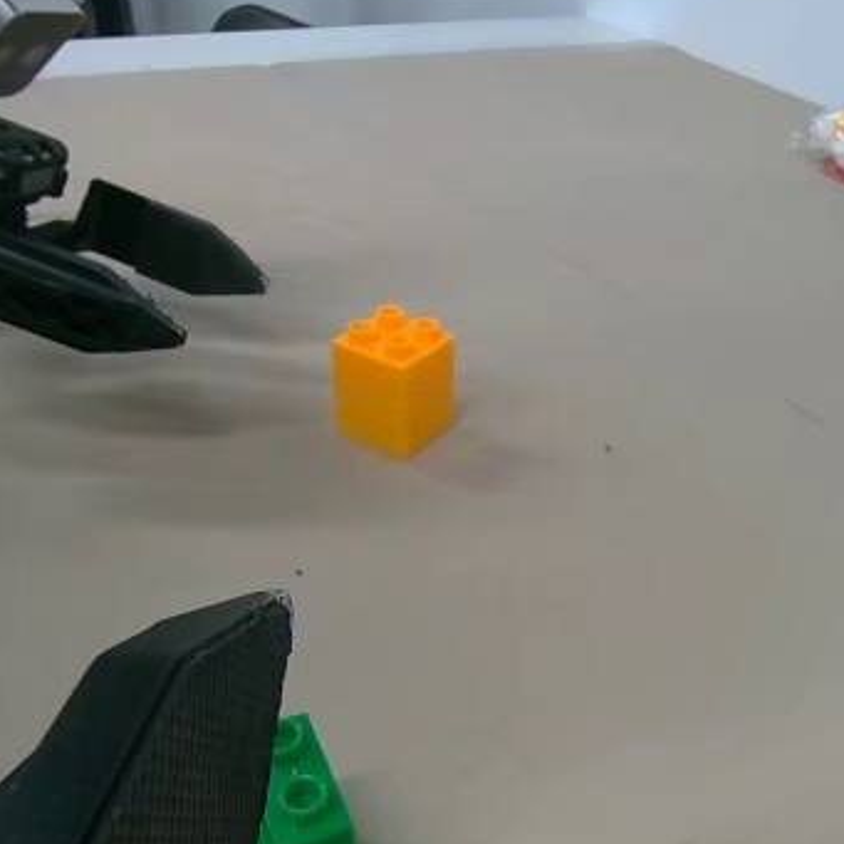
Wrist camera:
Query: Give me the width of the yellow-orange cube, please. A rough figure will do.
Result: The yellow-orange cube: about 4 cm.
